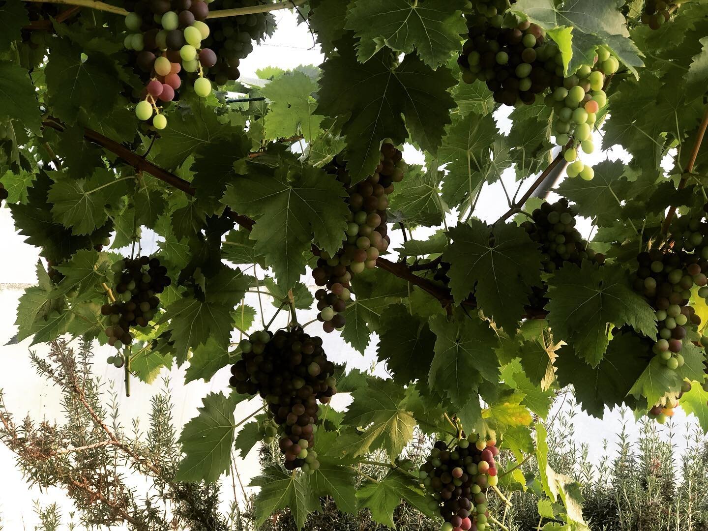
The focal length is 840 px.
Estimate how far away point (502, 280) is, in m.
0.86
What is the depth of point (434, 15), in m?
0.69
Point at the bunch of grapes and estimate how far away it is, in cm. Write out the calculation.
Position in the image: (356, 234)
Endpoints: (323, 328), (390, 142)
Size in pixels = sqrt((390 - 323)^2 + (328 - 142)^2) = 198 px
Physical size: about 19.6 cm
Distance from the camera = focal length * physical size / size in pixels = 840 * 19.6 / 198 = 83.2 cm
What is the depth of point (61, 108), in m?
0.82
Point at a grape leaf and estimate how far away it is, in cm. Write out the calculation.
Position in the image: (384, 104)
Endpoints: (320, 100), (452, 107)
Size in pixels = sqrt((452 - 320)^2 + (107 - 100)^2) = 132 px
Physical size: about 11.8 cm
Distance from the camera = focal length * physical size / size in pixels = 840 * 11.8 / 132 = 75.1 cm
